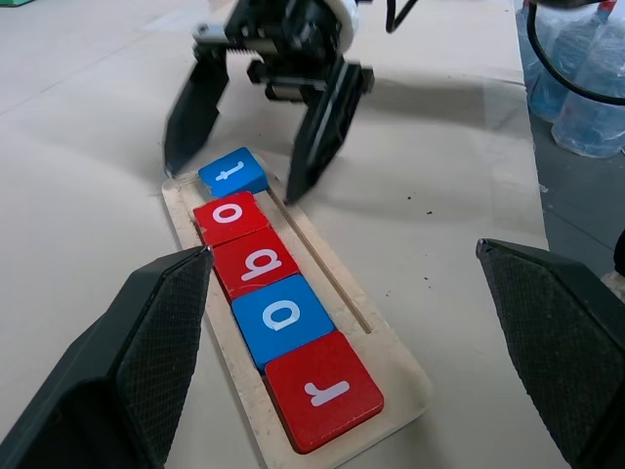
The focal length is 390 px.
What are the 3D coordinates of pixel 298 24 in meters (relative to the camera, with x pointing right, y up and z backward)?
(-0.008, 0.100, -0.181)

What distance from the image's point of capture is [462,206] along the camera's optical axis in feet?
0.689

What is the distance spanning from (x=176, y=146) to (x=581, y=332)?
8.16 inches

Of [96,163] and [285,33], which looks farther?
[96,163]

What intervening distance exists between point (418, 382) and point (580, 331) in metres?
0.085

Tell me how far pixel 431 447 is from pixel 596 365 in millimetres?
80

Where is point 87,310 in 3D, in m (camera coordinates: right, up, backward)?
(-0.102, -0.034, -0.169)

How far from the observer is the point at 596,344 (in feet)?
0.201

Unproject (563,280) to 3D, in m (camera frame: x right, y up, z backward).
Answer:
(0.046, -0.009, -0.070)

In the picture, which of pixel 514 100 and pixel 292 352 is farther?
pixel 514 100

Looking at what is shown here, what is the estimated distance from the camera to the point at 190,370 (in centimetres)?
8.4

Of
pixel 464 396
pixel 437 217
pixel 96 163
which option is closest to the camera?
pixel 464 396

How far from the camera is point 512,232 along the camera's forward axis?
19.7cm

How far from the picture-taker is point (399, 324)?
15.9cm

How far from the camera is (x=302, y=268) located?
181 mm

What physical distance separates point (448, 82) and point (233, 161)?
205 mm

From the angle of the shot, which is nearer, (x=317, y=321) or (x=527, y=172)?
(x=317, y=321)

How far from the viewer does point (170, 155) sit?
8.45 inches

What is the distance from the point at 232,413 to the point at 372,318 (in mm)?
67

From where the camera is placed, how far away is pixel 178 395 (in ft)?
0.251

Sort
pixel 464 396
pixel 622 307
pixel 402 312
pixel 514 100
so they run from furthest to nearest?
pixel 514 100, pixel 402 312, pixel 464 396, pixel 622 307

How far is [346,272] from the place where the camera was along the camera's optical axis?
0.180 meters

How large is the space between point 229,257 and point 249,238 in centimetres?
1.3
